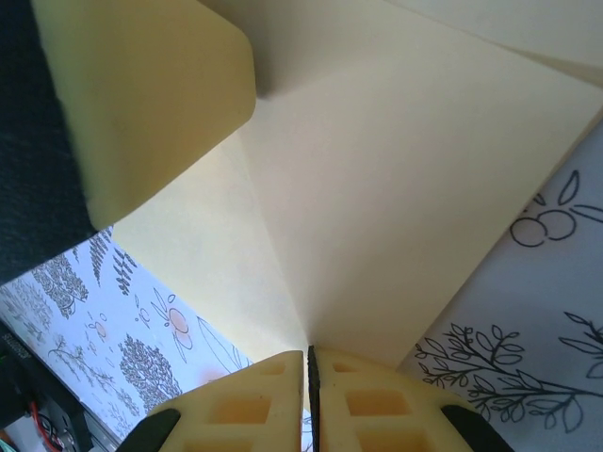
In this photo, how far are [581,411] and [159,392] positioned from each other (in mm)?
166

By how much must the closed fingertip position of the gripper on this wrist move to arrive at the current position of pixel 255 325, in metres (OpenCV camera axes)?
(-0.016, -0.006, 0.016)

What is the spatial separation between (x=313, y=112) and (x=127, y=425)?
23.3 cm

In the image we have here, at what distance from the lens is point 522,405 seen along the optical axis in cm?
6.9

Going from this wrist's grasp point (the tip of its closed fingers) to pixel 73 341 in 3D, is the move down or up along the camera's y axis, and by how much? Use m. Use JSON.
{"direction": "down", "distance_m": 0.036}

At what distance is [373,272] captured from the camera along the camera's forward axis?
0.257 ft

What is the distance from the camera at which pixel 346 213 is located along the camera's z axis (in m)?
0.077

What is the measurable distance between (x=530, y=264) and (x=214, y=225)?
0.077 meters

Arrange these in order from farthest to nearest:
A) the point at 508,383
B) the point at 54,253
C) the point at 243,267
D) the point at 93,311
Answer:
1. the point at 93,311
2. the point at 243,267
3. the point at 508,383
4. the point at 54,253

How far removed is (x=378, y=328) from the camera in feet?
0.271

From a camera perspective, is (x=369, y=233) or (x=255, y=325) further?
(x=255, y=325)

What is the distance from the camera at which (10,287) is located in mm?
273

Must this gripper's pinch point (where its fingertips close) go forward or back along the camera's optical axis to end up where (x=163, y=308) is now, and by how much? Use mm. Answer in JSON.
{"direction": "forward", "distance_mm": 46}

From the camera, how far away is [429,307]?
0.073 m

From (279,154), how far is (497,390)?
65 mm

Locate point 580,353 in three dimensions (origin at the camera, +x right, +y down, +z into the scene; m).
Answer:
(0.046, 0.021, 0.060)

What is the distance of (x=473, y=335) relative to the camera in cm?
7.0

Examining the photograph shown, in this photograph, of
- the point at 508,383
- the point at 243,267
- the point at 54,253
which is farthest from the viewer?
the point at 243,267

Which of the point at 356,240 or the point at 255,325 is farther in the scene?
the point at 255,325

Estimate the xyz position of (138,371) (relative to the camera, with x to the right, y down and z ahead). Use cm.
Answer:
(-8.1, 7.1, 17.9)

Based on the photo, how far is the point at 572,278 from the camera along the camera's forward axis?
57 millimetres

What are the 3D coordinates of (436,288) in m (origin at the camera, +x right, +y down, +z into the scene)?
(0.026, 0.012, 0.071)

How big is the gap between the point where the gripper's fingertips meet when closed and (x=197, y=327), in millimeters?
53

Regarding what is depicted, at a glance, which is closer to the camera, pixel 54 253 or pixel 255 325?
pixel 54 253

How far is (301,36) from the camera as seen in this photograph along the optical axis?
69mm

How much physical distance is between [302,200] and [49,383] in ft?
1.024
